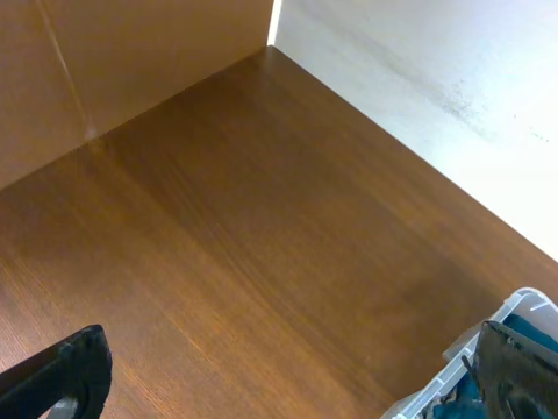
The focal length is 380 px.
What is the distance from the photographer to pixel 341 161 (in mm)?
682

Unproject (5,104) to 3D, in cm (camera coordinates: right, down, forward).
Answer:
(-34.2, -13.1, 48.5)

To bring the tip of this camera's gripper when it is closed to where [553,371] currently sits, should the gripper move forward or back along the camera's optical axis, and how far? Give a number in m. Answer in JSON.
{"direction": "back", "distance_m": 0.030}

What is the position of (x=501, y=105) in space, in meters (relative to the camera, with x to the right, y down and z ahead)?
(0.341, -0.159, 0.557)

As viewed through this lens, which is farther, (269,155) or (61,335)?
(269,155)

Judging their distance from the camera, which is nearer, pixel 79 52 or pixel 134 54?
pixel 79 52

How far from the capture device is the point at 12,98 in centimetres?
48.8

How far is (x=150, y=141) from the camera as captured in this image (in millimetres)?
644

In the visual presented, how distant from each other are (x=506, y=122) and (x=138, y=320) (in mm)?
607

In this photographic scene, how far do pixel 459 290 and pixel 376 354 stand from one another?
0.18 meters

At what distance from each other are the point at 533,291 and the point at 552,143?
23.8cm

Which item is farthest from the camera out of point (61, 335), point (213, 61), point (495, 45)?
point (213, 61)

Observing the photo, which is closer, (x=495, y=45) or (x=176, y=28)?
(x=495, y=45)

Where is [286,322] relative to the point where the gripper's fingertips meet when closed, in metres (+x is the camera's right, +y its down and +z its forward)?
(0.007, 0.123, 0.426)

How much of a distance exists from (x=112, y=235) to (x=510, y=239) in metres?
0.66

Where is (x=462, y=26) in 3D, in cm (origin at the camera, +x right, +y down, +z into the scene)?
(26.7, -26.6, 53.3)

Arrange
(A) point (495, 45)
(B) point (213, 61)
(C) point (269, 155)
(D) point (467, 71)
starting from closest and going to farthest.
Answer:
1. (A) point (495, 45)
2. (D) point (467, 71)
3. (C) point (269, 155)
4. (B) point (213, 61)

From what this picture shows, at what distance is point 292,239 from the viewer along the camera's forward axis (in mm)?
589

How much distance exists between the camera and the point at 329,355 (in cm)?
50.6

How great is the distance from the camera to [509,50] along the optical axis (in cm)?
50.8

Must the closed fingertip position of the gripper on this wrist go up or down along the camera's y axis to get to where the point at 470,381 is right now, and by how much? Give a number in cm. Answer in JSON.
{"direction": "down", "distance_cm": 16.7}

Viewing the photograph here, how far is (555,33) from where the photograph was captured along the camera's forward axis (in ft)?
1.51

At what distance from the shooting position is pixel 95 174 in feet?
1.96

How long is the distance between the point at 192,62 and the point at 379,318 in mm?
535

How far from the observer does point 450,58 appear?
1.877 ft

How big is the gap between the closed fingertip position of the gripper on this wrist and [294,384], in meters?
0.43

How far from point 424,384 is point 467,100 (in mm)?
435
